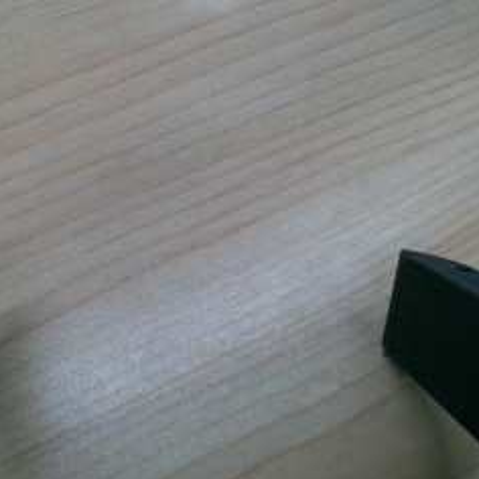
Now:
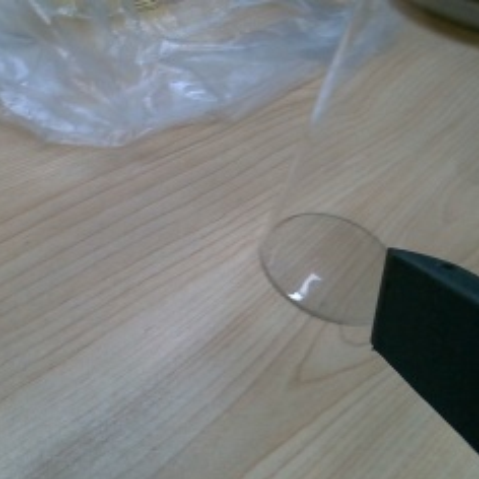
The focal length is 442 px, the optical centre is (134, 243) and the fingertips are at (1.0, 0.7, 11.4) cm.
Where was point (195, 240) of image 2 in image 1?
[419, 95]
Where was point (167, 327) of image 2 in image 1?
[371, 214]
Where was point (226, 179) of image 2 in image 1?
[474, 12]
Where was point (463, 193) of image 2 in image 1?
out of view
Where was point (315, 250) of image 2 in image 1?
out of view
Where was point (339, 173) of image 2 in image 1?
out of view
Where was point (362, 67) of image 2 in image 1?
out of view
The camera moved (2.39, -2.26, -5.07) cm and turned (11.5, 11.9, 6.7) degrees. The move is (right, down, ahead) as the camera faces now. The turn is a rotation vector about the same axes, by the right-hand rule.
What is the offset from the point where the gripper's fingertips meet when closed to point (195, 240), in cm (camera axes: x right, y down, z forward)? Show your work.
Match in image 1: (419, 95)
Lens distortion: small
Without the rotation = (419, 95) rotated by (-11.5, -11.9, -6.7) degrees = (282, 175)
Disparity in x = 282 − 195 = 87 px
Pixels from centre = 282 − 134 = 148 px
Depth = (focal length × move right − pixels from centre × move ahead) / disparity = (442 × 2.39 − 148 × (-5.07)) / 87 = (1056.38 − (-750.36)) / 87 = 1806.74 / 87 = 20.8 cm
Right of the camera = (x − centre x) × depth / focal length = (195 − 134) × 20.8 / 442 = 2.9 cm
Down from the camera = (y − centre y) × depth / focal length = (240 − 243) × 20.8 / 442 = -0.1 cm
Offset = (right, down, depth) − fingertips = (2.9, -0.1, 20.8) − (1.0, 0.7, 11.4) = (1.9, -0.8, 9.4) cm
Would the fingertips close on that exact spot? no
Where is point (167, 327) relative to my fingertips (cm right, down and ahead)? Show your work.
Match in image 1: (371, 214)
Lens distortion: small
Without the rotation = (371, 214) rotated by (-11.5, -11.9, -6.7) degrees = (264, 282)
Disparity in x = 264 − 167 = 97 px
Pixels from centre = 264 − 134 = 130 px
Depth = (focal length × move right − pixels from centre × move ahead) / disparity = (442 × 2.39 − 130 × (-5.07)) / 97 = (1056.38 − (-659.1)) / 97 = 1715.48 / 97 = 17.7 cm
Right of the camera = (x − centre x) × depth / focal length = (167 − 134) × 17.7 / 442 = 1.3 cm
Down from the camera = (y − centre y) × depth / focal length = (327 − 243) × 17.7 / 442 = 3.4 cm
Offset = (right, down, depth) − fingertips = (1.3, 3.4, 17.7) − (1.0, 0.7, 11.4) = (0.3, 2.7, 6.3) cm
Would the fingertips close on that exact spot? no
